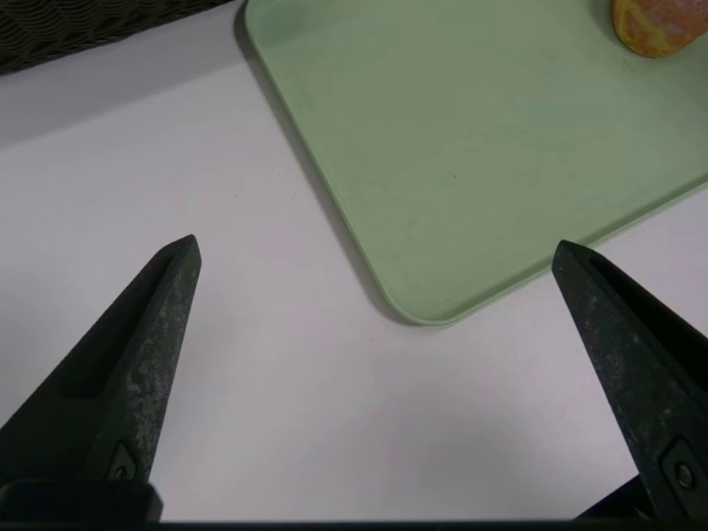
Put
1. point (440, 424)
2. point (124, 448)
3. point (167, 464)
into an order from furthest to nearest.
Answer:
point (440, 424) > point (167, 464) > point (124, 448)

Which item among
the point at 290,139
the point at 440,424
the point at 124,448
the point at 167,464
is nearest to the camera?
the point at 124,448

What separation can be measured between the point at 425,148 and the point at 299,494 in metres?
0.24

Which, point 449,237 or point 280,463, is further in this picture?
point 449,237

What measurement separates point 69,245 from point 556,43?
0.38m

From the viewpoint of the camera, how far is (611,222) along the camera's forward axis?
0.35 metres

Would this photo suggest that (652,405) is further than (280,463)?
No

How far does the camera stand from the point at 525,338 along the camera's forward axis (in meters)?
0.32

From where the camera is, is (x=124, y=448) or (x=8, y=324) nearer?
(x=124, y=448)

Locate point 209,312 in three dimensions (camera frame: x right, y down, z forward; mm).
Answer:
(-88, 29, 287)

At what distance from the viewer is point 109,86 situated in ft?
1.01

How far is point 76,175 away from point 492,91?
29.3 centimetres

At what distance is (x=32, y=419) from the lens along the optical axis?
0.07m

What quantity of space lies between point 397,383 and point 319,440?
0.192 ft

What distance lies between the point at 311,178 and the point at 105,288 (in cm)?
14.6

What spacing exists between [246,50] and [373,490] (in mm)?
302

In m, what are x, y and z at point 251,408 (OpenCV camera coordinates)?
(-0.061, 0.084, 0.278)

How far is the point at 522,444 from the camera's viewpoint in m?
0.30

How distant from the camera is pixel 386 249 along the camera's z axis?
12.35 inches

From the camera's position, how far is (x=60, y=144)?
0.967ft

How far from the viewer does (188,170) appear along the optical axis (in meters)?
0.30

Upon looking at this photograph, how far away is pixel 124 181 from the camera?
29.6cm

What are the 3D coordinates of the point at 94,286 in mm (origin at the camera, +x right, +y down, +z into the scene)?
(-156, 13, 279)
